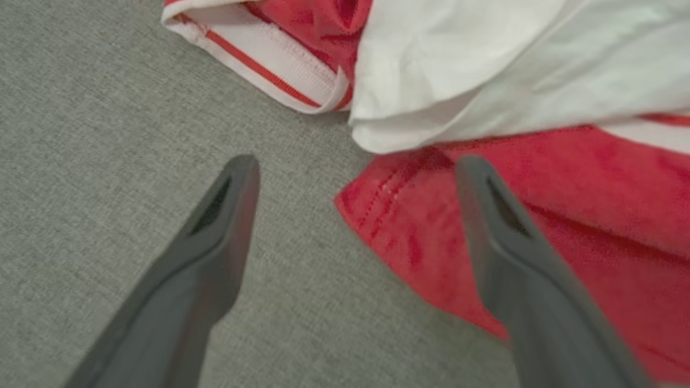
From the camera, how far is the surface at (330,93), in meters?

~0.168 meters

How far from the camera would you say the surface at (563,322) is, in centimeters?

~7.2 centimeters

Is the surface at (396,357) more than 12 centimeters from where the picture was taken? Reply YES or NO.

YES

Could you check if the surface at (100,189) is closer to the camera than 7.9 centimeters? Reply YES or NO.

NO

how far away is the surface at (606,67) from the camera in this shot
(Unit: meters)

~0.112 meters

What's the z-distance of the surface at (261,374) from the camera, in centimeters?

~15.9 centimeters

